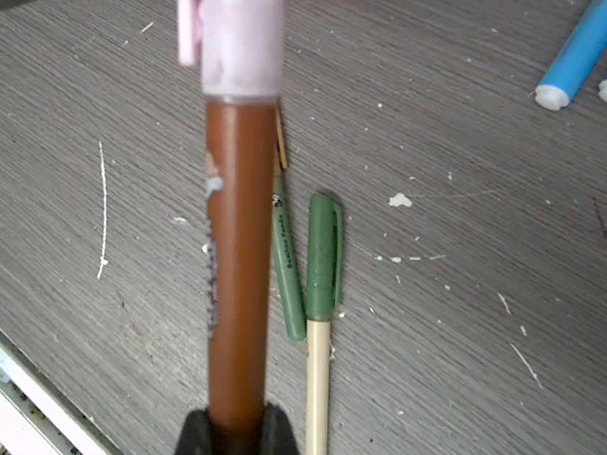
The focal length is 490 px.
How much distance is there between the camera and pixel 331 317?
266mm

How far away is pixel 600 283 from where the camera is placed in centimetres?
25.1

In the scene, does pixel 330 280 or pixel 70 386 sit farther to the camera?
pixel 70 386

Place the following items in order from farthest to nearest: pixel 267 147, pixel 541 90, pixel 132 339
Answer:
pixel 132 339 > pixel 541 90 > pixel 267 147

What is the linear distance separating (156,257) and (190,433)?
0.683 feet

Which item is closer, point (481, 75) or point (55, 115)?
point (481, 75)

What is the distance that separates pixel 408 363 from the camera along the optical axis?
0.261 metres

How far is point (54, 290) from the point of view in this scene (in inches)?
11.40

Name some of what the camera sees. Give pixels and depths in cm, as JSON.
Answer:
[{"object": "grained grey table", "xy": [549, 395], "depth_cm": 25.2}, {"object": "glossy brown pen", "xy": [237, 258], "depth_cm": 7.8}]

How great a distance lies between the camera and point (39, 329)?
28.9 centimetres

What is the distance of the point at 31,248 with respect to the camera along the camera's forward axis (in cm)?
29.3

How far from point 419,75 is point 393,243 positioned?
0.086 meters

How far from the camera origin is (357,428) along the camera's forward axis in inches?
10.35

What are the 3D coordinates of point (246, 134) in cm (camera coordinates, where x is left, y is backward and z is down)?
(0.9, -7.1, -1.3)

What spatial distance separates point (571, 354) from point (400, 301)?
7.6 centimetres

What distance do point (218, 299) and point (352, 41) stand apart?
225 millimetres

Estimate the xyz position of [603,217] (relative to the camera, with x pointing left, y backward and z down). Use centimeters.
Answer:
(-13.8, -25.2, -0.7)

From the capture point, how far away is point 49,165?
0.295 metres
